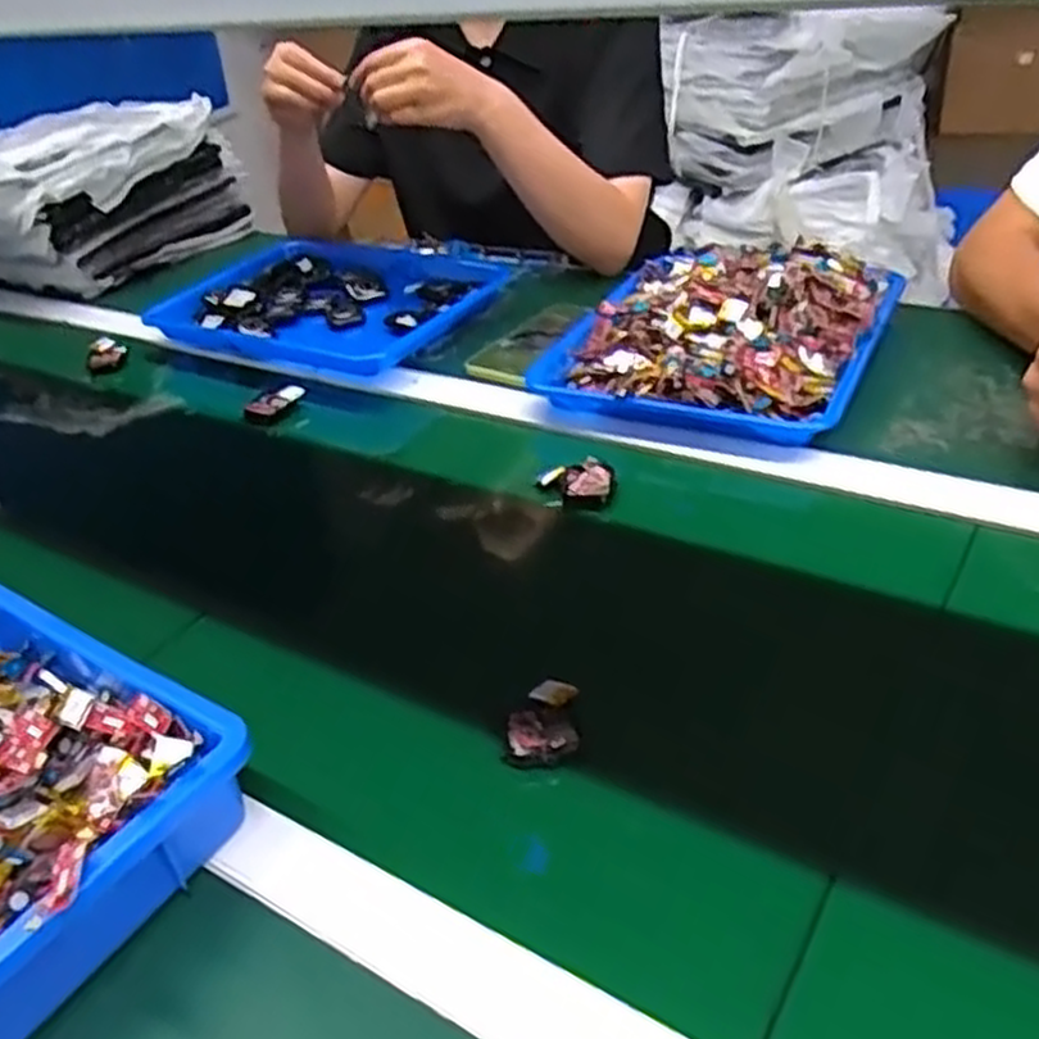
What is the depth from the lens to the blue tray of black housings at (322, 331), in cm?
102.8
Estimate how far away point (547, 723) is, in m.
0.51
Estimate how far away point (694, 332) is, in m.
0.79
